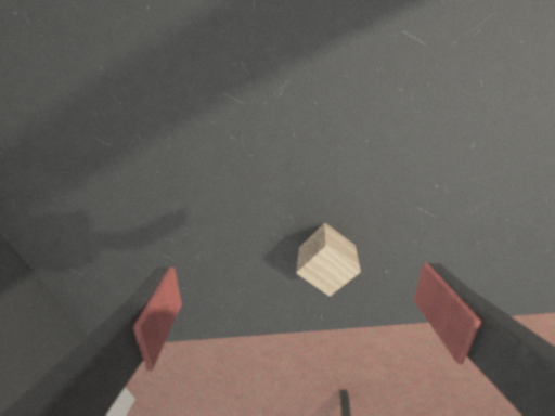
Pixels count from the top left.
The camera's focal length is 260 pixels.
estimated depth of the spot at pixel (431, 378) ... 137.2 centimetres
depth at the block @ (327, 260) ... 28.5 centimetres
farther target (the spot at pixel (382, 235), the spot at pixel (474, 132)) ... the spot at pixel (382, 235)
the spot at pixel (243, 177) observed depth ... 30.9 centimetres
